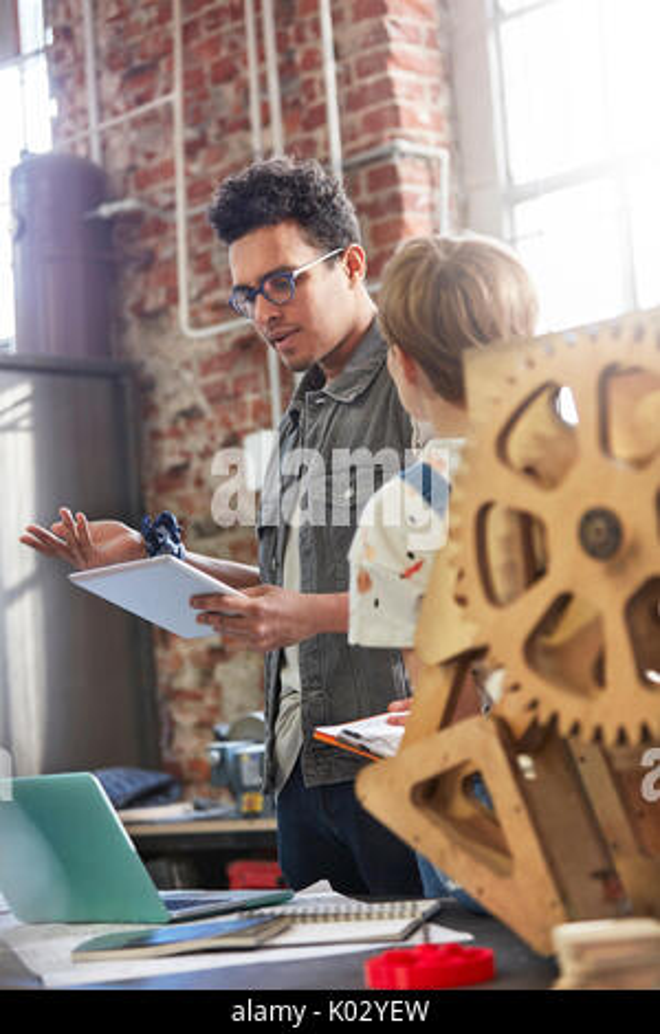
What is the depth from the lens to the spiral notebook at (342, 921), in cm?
146.7
